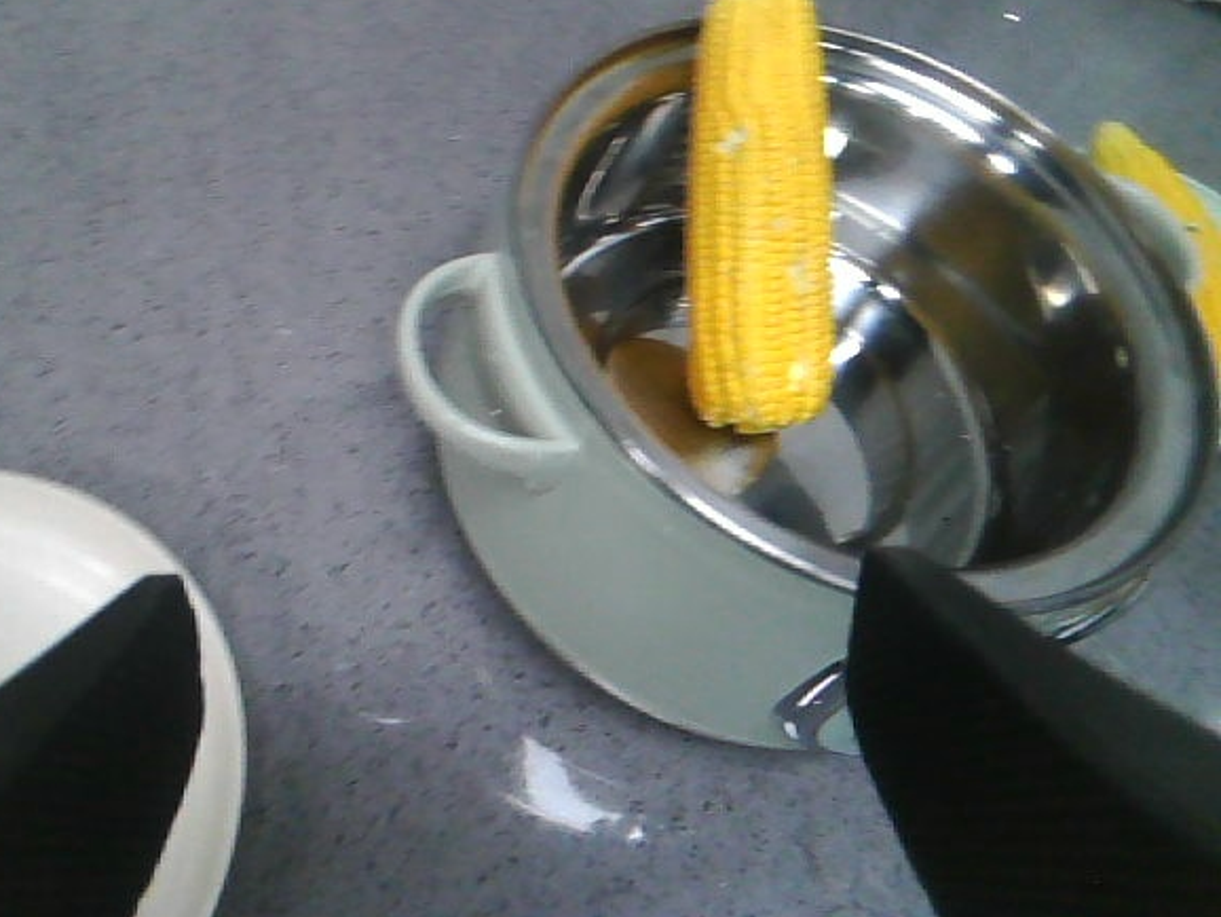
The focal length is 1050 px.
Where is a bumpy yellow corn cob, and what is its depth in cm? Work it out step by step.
Location: (759, 231)
Edge pixels: (690, 171), (829, 169)
Size in the image = √((829 - 690)² + (171 - 169)²) = 139 px
True size ≈ 4.7 cm
Distance = focal length × true size / size in the image = 1050 × 4.7 / 139 = 35.5 cm
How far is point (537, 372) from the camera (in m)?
0.301
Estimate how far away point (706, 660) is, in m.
0.309
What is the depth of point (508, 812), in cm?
33.8
